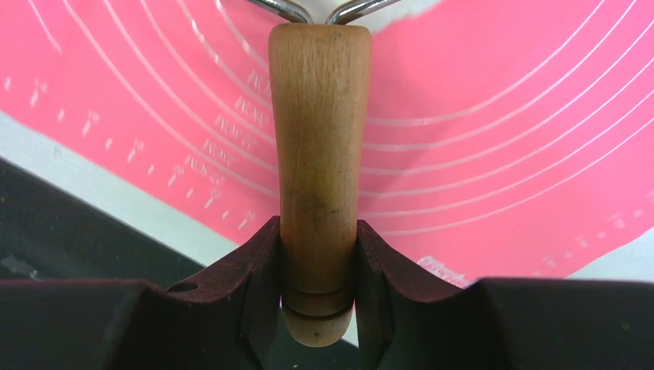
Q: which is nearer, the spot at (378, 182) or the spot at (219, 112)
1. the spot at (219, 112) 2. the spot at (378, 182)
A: 1.
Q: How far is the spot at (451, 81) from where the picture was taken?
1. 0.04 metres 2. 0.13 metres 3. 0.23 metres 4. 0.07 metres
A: 2.
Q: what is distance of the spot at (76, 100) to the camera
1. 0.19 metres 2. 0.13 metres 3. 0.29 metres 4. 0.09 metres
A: 2.
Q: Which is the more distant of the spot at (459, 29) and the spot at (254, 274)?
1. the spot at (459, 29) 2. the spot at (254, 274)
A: 1.
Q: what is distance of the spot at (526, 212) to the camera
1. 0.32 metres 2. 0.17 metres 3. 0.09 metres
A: 2.
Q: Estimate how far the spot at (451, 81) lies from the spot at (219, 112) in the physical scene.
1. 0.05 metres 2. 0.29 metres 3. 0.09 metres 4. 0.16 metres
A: 3.
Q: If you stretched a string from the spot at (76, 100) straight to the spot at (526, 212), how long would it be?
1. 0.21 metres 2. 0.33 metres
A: 1.
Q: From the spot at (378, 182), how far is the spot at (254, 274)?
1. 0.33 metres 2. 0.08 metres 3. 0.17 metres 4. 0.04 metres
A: 2.
